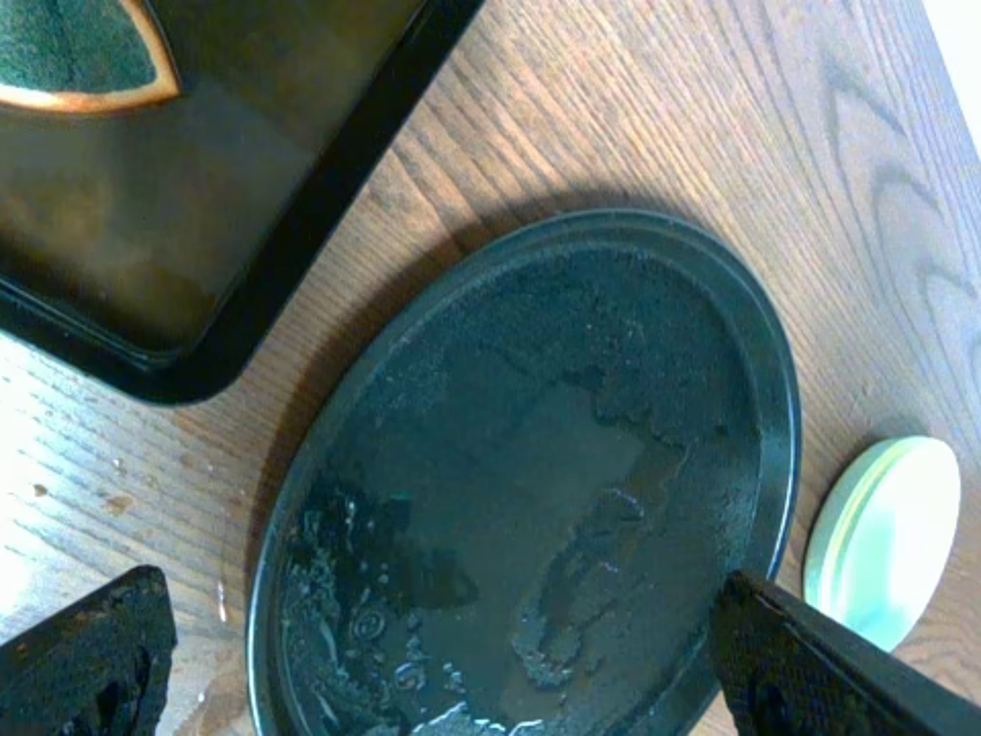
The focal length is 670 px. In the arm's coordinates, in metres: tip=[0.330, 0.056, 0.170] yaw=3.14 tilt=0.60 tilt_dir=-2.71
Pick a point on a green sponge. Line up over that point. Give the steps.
Green sponge: pixel (66, 50)
Spot straight below the gripper: (201, 385)
Gap right in the image ≈ -0.031 m
Gap up in the image ≈ 0.099 m
Image right, in the arm's axes = (cos(yaw), sin(yaw)) = (cos(3.14), sin(3.14)) = (-1.000, 0.002)
Image up, in the arm's axes = (-sin(yaw), cos(yaw)) = (-0.002, -1.000)
Move = gap right × image right + gap up × image up = -0.031 × (-1.000, 0.002) + 0.099 × (-0.002, -1.000) = (0.031, -0.099) m
New position = tip + move = (0.330, 0.056) + (0.031, -0.099) = (0.361, -0.043) m
Distance to move = √(0.031² + (-0.099)²) = 0.104 m
Already lined up (within 0.02 m)? 0.104 ≥ 0.02, so no
